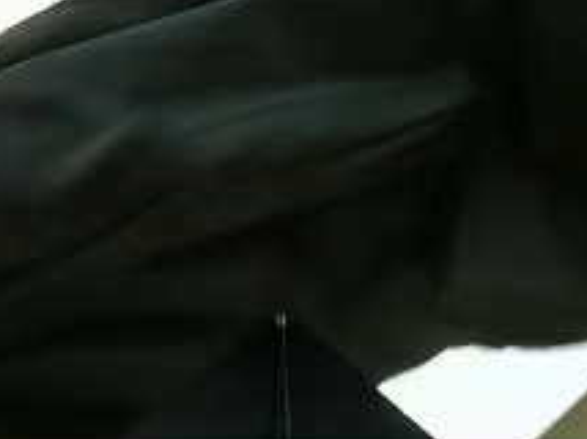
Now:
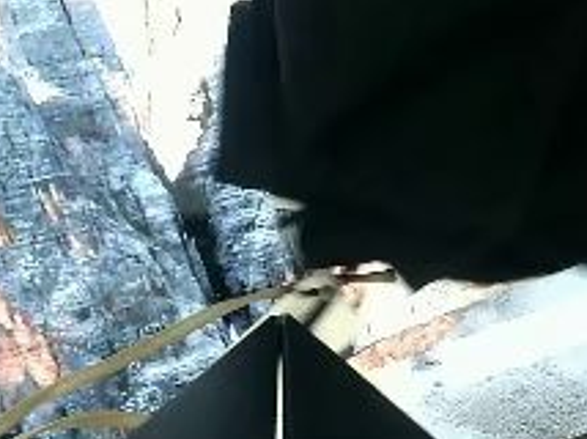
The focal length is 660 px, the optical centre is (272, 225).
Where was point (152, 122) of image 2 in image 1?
out of view
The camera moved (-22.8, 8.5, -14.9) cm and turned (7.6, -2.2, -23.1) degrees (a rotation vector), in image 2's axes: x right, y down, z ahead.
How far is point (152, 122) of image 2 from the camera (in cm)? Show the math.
Same point in image 1: out of view, so can't triangulate
Depth by eye ~ 36.0 cm
